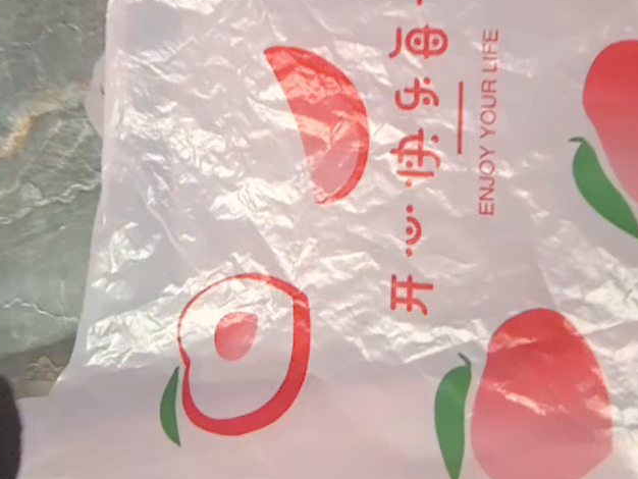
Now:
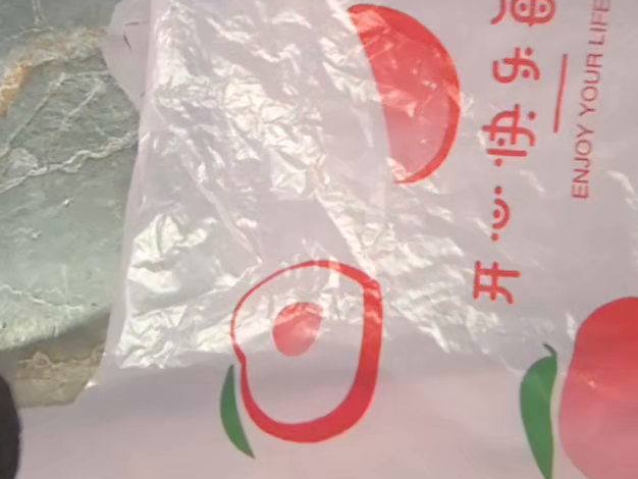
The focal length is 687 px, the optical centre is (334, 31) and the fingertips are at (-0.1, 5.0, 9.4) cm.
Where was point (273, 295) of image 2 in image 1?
[213, 304]
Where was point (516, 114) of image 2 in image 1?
[420, 138]
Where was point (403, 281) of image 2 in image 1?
[327, 293]
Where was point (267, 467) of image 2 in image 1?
[190, 454]
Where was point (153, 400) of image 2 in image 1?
[109, 394]
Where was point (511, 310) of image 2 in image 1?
[426, 320]
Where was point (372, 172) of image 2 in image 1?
[295, 194]
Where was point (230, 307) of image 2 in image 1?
[176, 314]
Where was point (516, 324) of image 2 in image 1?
[431, 334]
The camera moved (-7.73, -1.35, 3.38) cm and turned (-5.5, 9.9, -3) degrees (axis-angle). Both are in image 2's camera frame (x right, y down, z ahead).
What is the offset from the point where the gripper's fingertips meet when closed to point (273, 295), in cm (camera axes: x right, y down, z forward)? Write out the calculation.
Same point in image 1: (213, 304)
Lens distortion: small
With the camera's turn undone = (213, 304) rotated by (5.5, -9.9, 3) degrees = (79, 231)
Parallax in x = 79 - 273 = -194 px
Pixels from centre = 79 - 334 = -255 px
Depth = (focal length * move right - pixels from centre * move ahead) / parallax = (687 * (-7.73) - (-255) * 3.38) / (-194) = (-5310.51 - (-861.9)) / (-194) = -4448.61 / (-194) = 22.9 cm
Right of the camera ≈ -2.1 cm
Down from the camera ≈ 8.3 cm
From the fingertips = (right, down, depth) - fingertips = (-2.1, 8.3, 22.9) - (-0.1, 5.0, 9.4) = (-2.0, 3.3, 13.5) cm
Would the fingertips close on that exact spot? no
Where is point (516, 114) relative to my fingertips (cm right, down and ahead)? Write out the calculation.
Same point in image 1: (420, 138)
Lens distortion: small
With the camera's turn undone = (420, 138) rotated by (5.5, -9.9, 3) degrees = (297, 72)
Parallax in x = 297 - 516 = -219 px
Pixels from centre = 297 - 334 = -37 px
Depth = (focal length * move right - pixels from centre * move ahead) / parallax = (687 * (-7.73) - (-37) * 3.38) / (-219) = (-5310.51 - (-125.06)) / (-219) = -5185.45 / (-219) = 23.7 cm
Right of the camera ≈ 6.3 cm
Down from the camera ≈ 2.7 cm
From the fingertips = (right, down, depth) - fingertips = (6.3, 2.7, 23.7) - (-0.1, 5.0, 9.4) = (6.4, -2.3, 14.3) cm
Would the fingertips close on that exact spot? no
